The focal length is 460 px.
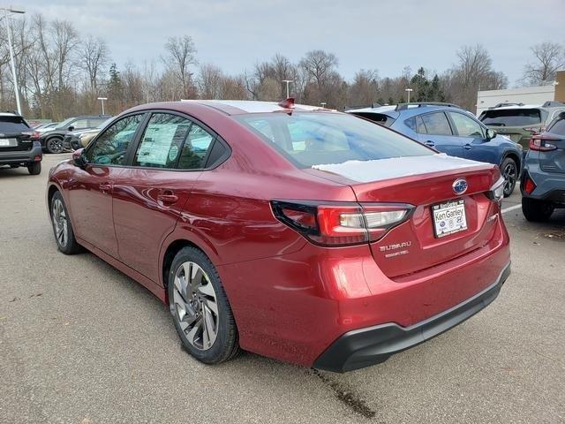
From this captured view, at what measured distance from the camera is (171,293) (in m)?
3.01

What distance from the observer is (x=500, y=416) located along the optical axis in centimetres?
228

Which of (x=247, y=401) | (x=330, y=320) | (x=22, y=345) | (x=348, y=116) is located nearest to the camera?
(x=330, y=320)

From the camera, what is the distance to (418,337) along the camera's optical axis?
220 cm

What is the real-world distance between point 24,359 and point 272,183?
199 cm

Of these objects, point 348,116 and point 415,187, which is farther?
point 348,116

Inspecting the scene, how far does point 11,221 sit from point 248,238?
5.95 meters

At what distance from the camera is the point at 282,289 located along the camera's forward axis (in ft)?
7.05

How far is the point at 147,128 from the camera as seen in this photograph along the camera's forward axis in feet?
11.3

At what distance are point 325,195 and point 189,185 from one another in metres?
1.02

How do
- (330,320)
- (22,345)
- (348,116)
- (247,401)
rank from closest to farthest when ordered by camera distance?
(330,320) < (247,401) < (22,345) < (348,116)

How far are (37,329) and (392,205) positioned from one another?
2.68m

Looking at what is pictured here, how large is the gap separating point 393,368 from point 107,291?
251 cm

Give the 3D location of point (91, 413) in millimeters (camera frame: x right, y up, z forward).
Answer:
(-978, -1032, 2334)

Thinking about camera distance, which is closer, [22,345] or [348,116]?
[22,345]

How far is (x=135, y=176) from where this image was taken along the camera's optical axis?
3.31m

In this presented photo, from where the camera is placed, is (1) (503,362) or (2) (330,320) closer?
(2) (330,320)

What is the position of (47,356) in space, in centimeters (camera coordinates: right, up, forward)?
(-149, -91, 289)

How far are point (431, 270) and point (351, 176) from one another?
0.63 metres

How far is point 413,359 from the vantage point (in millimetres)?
2803

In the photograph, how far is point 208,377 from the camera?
2.64 m

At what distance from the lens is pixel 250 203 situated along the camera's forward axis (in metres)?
2.30

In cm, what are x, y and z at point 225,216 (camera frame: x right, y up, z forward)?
(-30, -3, 242)
